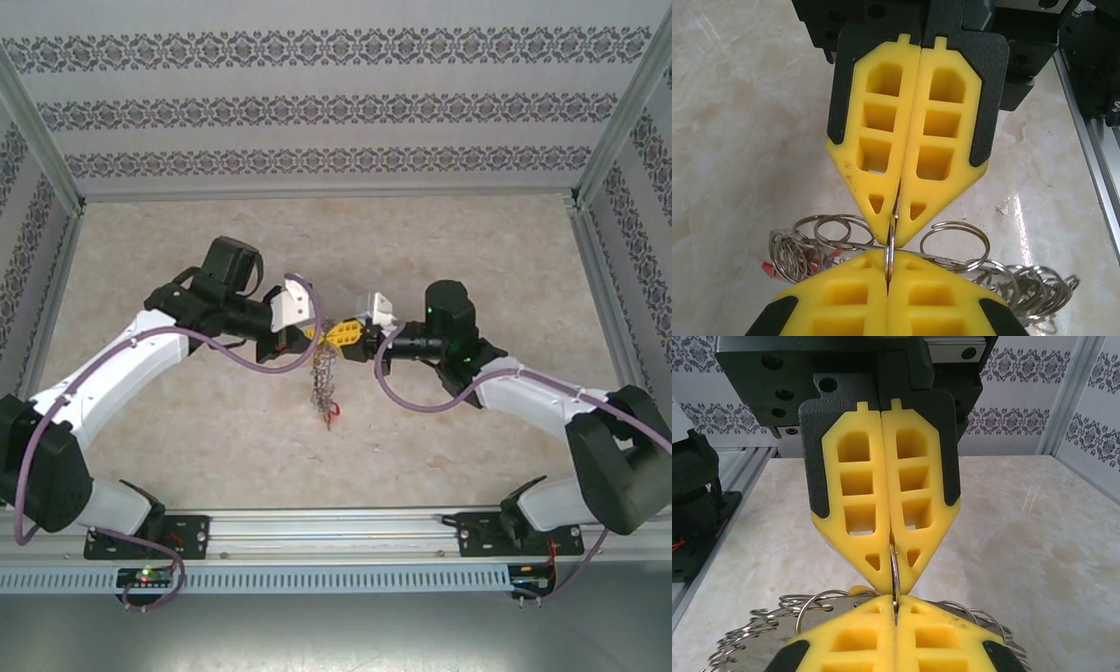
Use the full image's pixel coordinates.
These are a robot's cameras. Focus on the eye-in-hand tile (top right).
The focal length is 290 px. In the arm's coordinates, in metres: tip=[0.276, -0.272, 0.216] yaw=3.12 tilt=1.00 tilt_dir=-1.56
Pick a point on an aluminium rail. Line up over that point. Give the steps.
Aluminium rail: at (1098, 167)
Spot straight below the gripper: (900, 311)
Error right in the picture ≈ 0.226 m
Error up in the picture ≈ 0.144 m
Picture right, in the arm's axes = (cos(yaw), sin(yaw)) = (cos(3.12), sin(3.12)) = (-1.000, 0.022)
Picture up, in the arm's axes = (-sin(yaw), cos(yaw)) = (-0.022, -1.000)
Move = error right × picture right + error up × picture up = 0.226 × (-1.000, 0.022) + 0.144 × (-0.022, -1.000) = (-0.229, -0.139) m
New position = tip + move = (0.276, -0.272) + (-0.229, -0.139) = (0.047, -0.411) m
Length of the move = √((-0.229)² + (-0.139)²) = 0.268 m
Lined up to begin with (within 0.02 m)? 0.268 ≥ 0.02, so no
